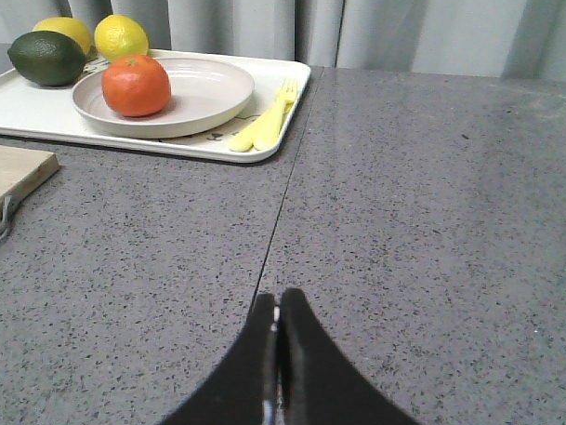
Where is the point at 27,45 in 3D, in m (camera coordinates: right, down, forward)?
(-0.302, -0.198, 0.537)

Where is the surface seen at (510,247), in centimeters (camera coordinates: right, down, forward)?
(16.9, 2.6, 34.7)

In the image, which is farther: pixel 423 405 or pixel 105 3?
pixel 105 3

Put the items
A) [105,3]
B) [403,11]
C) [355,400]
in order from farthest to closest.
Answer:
[105,3] → [403,11] → [355,400]

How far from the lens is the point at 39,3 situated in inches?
26.65

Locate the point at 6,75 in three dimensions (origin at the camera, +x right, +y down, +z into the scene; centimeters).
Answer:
(-35.0, -17.3, 57.5)

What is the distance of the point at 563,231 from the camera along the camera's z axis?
1.195 feet

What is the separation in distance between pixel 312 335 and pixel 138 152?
402 mm

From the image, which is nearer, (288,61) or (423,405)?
(423,405)

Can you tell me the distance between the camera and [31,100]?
1.768 ft

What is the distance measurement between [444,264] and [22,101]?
49.8 centimetres

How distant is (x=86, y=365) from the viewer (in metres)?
0.261

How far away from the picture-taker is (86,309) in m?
0.292

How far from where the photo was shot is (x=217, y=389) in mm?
73

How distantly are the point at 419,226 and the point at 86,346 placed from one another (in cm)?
25.2

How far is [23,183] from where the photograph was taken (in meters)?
0.378

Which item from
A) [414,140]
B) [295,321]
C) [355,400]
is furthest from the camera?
[414,140]

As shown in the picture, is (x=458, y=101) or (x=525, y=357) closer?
(x=525, y=357)

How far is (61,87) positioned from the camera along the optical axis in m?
0.571

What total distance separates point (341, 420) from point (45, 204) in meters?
0.378

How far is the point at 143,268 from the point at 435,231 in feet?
0.729

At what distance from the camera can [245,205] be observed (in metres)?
0.383

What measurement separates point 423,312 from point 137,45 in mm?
508
